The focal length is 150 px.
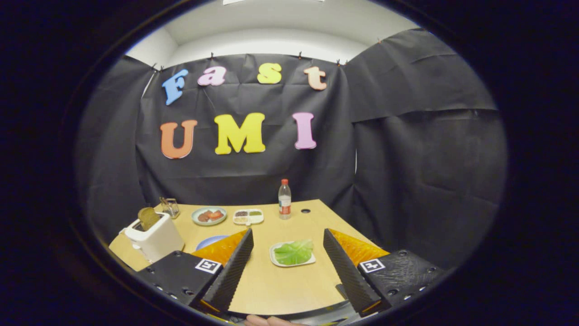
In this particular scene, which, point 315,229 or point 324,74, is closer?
point 315,229

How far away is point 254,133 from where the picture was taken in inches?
37.16

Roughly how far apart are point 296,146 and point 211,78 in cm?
95.0

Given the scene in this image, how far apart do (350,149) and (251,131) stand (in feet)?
2.427

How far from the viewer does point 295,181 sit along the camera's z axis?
1.048 meters

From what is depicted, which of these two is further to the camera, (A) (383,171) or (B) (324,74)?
(B) (324,74)

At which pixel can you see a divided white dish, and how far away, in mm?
(248, 217), 663 mm

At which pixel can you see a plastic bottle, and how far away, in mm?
[284,199], 660 mm

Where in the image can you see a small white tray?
(278, 261)

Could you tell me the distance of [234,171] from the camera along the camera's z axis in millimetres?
925

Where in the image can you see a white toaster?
[155, 238]

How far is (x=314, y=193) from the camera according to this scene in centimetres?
109.6

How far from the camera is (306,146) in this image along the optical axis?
1.027 meters

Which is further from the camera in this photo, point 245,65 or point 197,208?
point 245,65

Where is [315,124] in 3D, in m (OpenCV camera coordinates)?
(0.159, -0.347, 1.016)

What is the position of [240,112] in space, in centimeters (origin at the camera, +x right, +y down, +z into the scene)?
(-36.6, -42.4, 90.1)

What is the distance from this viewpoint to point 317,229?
566 millimetres

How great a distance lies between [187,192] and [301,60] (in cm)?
156.0

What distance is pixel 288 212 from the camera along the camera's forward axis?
676mm

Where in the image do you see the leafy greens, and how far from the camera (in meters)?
(294, 251), 0.390 meters

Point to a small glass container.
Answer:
(169, 207)

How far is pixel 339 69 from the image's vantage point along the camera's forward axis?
992 mm

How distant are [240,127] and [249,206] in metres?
0.602
